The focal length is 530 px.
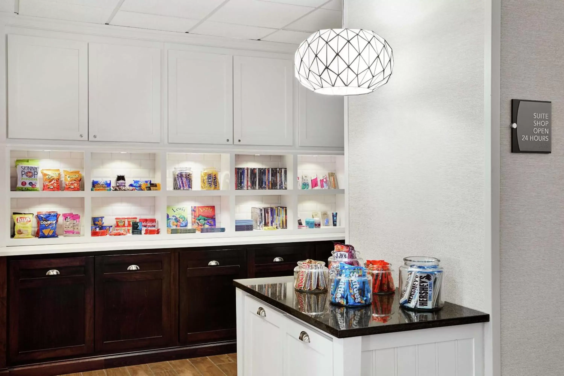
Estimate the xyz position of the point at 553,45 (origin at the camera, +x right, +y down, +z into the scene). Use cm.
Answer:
(112, -59, 217)

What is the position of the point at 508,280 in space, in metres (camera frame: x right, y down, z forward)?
(0.89, 0.37, 2.07)

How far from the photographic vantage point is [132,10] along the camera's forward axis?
377cm

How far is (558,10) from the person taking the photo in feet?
7.14

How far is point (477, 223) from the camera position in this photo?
2094 millimetres

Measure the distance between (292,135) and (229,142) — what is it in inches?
23.8

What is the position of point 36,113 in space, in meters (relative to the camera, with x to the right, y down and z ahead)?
(-1.86, -0.56, 3.98)

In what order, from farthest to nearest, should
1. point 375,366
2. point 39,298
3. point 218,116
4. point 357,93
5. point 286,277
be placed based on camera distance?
point 218,116 → point 39,298 → point 286,277 → point 357,93 → point 375,366

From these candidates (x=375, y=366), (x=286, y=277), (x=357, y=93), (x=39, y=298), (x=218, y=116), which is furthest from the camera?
(x=218, y=116)

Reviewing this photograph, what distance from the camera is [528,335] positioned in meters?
2.12

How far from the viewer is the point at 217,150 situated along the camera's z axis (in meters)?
4.54

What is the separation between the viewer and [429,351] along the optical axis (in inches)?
77.9

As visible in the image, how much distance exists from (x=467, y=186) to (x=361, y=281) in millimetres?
583

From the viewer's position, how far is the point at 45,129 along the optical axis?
158 inches

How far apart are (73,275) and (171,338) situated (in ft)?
2.94

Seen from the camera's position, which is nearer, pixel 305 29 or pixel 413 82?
pixel 413 82

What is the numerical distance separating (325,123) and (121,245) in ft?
7.01

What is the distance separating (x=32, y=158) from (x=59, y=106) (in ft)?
1.80

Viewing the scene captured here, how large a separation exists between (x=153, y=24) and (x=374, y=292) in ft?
9.32

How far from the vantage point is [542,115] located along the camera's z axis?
2.13 metres

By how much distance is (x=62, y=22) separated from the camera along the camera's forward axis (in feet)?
13.2

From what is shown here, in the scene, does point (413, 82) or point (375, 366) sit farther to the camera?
point (413, 82)

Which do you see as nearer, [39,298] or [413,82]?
[413,82]
